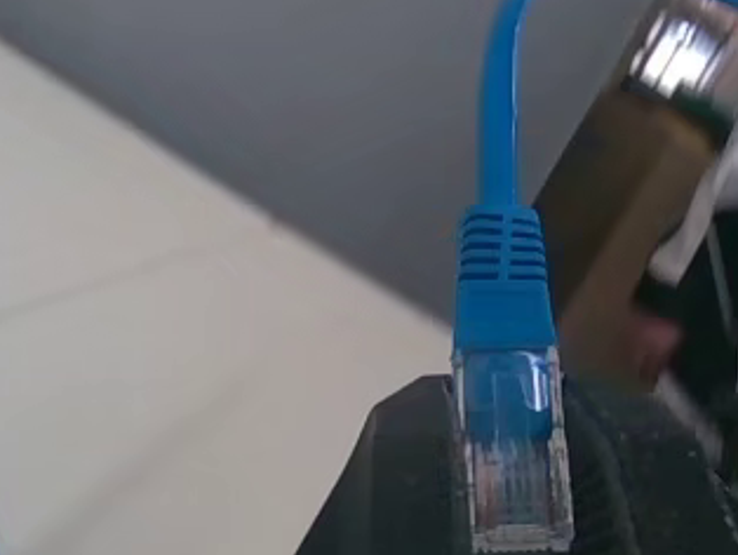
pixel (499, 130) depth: 5 inches.
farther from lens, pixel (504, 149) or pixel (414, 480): Pixel (504, 149).
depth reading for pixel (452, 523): 3 inches.
